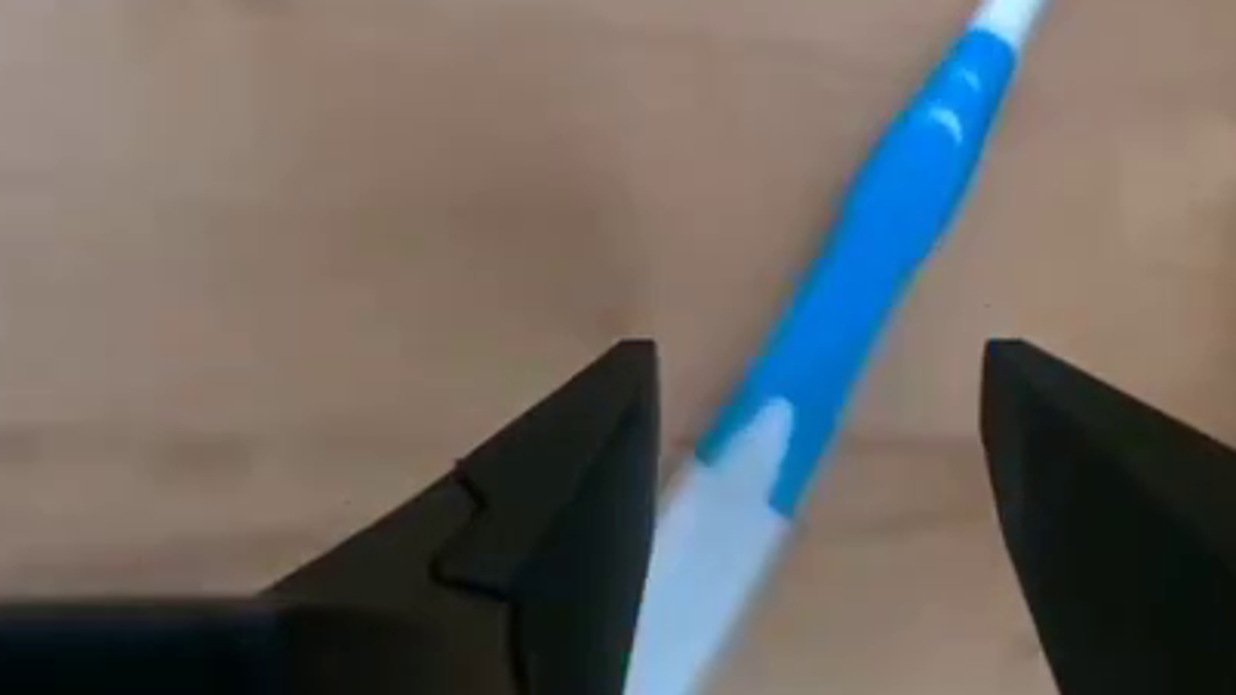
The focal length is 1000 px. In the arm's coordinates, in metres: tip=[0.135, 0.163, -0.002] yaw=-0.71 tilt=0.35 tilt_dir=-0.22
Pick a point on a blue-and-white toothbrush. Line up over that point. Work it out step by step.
Blue-and-white toothbrush: pixel (899, 222)
Where the gripper would land: (805, 356)
Offset right in the picture: about 0.012 m
Offset up in the picture: about 0.015 m
Picture right, in the arm's axes = (cos(yaw), sin(yaw)) = (cos(-0.71), sin(-0.71)) = (0.758, -0.652)
Picture up, in the arm's axes = (-sin(yaw), cos(yaw)) = (0.652, 0.758)
Move = offset right * picture right + offset up * picture up = 0.012 * (0.758, -0.652) + 0.015 * (0.652, 0.758) = (0.019, 0.004) m
Target = tip + move = (0.135, 0.163) + (0.019, 0.004) = (0.154, 0.167) m
Length of the move = sqrt(0.019^2 + 0.004^2) = 0.019 m
Lined up before moving (within 0.02 m)? 0.019 < 0.02, so yes
